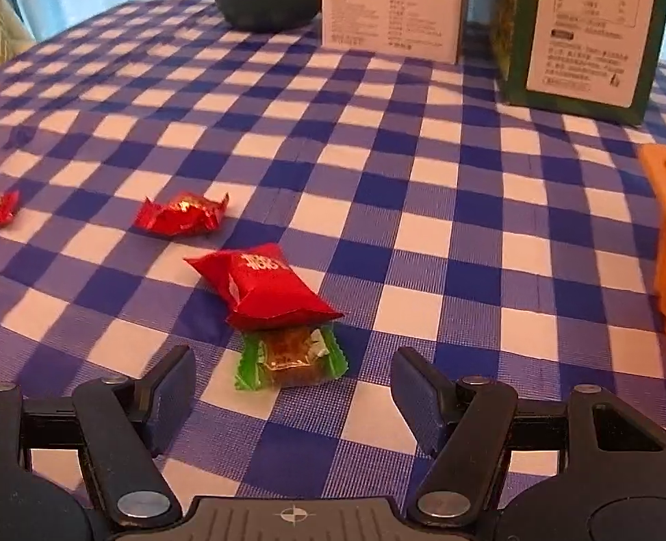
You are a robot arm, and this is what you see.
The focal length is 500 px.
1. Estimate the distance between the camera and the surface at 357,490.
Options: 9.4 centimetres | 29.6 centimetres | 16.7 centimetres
16.7 centimetres
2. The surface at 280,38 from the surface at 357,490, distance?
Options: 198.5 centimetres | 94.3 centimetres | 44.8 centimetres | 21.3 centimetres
44.8 centimetres
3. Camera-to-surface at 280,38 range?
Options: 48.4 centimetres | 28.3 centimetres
48.4 centimetres
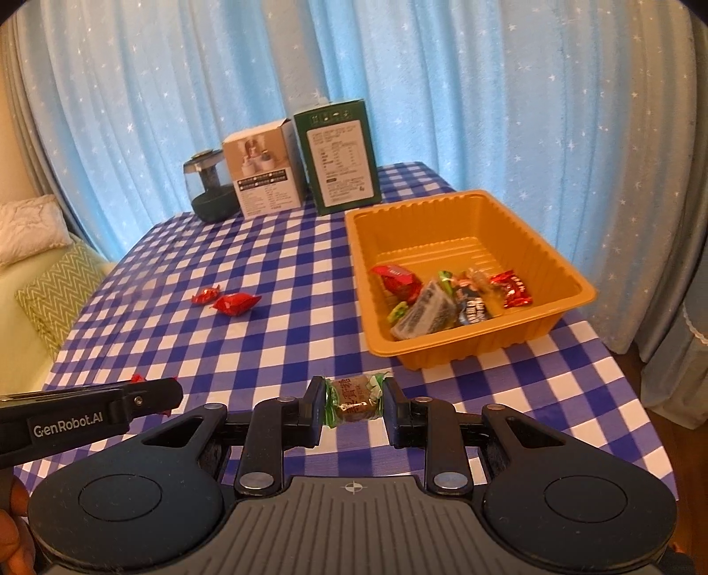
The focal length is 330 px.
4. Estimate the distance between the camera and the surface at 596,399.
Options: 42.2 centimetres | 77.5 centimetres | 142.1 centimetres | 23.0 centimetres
23.0 centimetres
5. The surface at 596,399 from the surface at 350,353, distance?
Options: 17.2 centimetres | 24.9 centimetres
24.9 centimetres
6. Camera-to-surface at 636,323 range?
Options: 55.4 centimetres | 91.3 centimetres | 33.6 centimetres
91.3 centimetres
